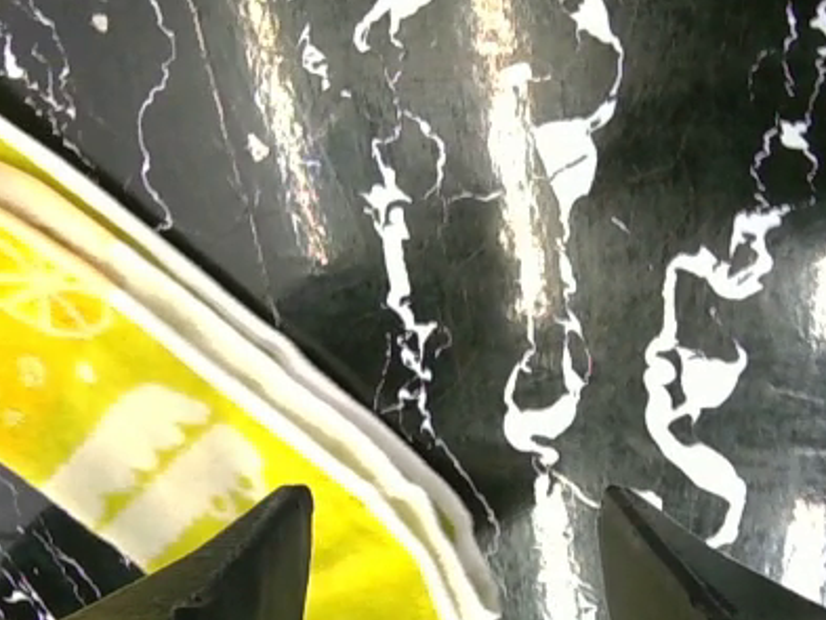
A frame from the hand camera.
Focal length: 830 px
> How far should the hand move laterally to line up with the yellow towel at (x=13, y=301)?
Around 0.139 metres left.
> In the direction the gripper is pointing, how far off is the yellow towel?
Approx. 0.108 metres.
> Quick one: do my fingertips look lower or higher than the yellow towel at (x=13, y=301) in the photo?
In the photo, the fingertips appear lower than the yellow towel at (x=13, y=301).
